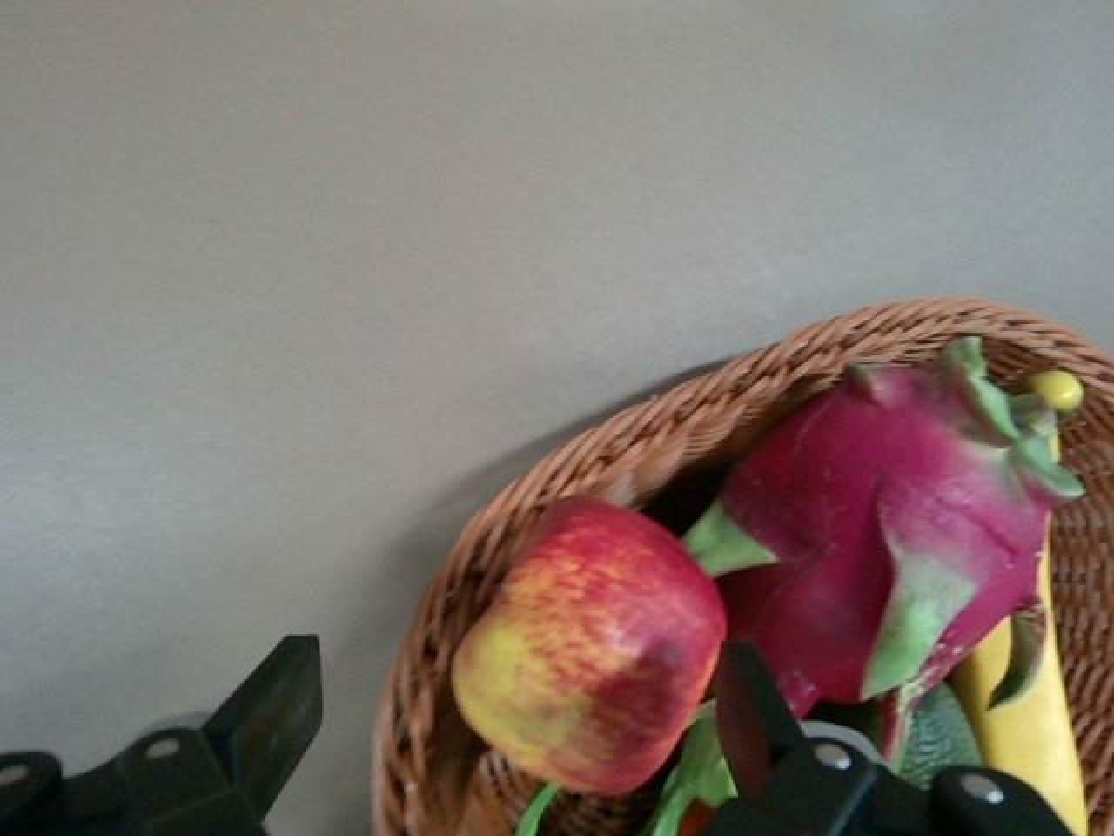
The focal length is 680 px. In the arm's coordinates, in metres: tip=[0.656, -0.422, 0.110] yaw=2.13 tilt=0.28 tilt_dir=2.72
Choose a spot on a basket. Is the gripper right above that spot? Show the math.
Basket: pixel (658, 457)
Spot straight below the gripper: (520, 680)
Gap right in the image ≈ 0.061 m
Gap up in the image ≈ 0.055 m
Image right, in the arm's axes = (cos(yaw), sin(yaw)) = (cos(2.13), sin(2.13)) = (-0.531, 0.848)
Image up, in the arm's axes = (-sin(yaw), cos(yaw)) = (-0.848, -0.531)
Move = gap right * image right + gap up * image up = 0.061 * (-0.531, 0.848) + 0.055 * (-0.848, -0.531) = (-0.079, 0.023) m
New position = tip + move = (0.656, -0.422) + (-0.079, 0.023) = (0.577, -0.399) m
Length of the move = sqrt((-0.079)^2 + 0.023^2) = 0.082 m
Lined up (within 0.02 m)? 0.082 >= 0.02, so no
